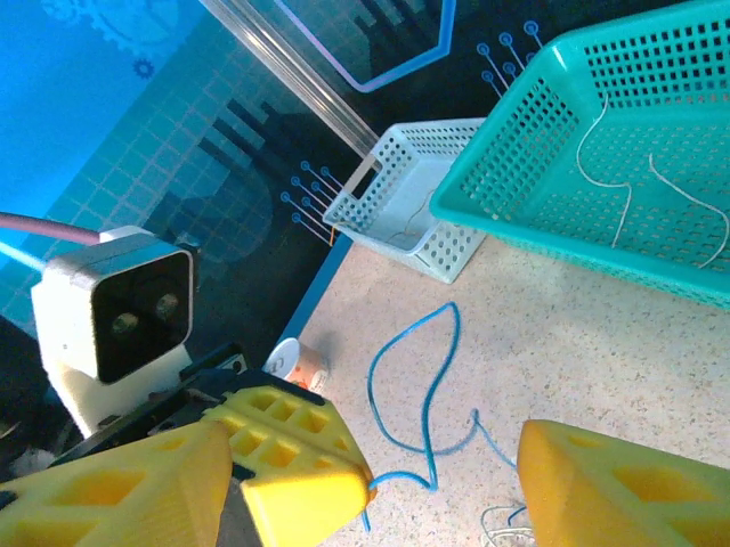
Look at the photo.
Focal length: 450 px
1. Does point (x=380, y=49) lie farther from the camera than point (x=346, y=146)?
No.
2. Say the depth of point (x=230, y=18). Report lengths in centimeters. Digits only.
72.7
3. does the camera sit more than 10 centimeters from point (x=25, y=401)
Yes.
